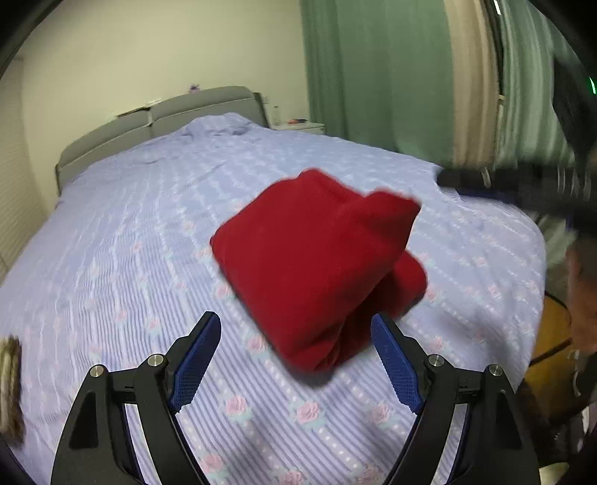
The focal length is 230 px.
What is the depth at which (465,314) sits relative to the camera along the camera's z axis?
214 mm

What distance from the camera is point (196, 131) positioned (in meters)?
1.15

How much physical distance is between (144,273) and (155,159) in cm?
97.9

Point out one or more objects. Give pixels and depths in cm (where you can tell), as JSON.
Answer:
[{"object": "grey headboard", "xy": [161, 123], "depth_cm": 128.7}, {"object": "folded red garment", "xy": [318, 261]}, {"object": "lavender bed sheet", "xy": [130, 261], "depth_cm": 30.7}, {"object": "person", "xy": [582, 299]}]

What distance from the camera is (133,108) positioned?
127.7 centimetres

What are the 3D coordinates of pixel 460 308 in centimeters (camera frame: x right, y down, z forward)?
(19.5, 6.5, 22.0)

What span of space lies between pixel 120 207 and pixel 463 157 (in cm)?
160.2

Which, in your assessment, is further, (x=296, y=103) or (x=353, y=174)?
(x=296, y=103)

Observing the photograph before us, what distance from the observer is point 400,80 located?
108.1 cm

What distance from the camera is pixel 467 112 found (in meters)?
0.82

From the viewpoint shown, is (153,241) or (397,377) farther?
(153,241)

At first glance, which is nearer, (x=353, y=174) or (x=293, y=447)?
(x=293, y=447)

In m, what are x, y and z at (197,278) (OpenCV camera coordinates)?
(-0.134, 0.033, 0.288)

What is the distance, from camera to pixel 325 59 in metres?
1.51

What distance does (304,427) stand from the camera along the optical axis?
0.479 feet

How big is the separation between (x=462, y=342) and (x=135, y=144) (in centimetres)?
194.7

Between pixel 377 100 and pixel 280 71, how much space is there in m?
1.06

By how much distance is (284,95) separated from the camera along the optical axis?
1.90 meters
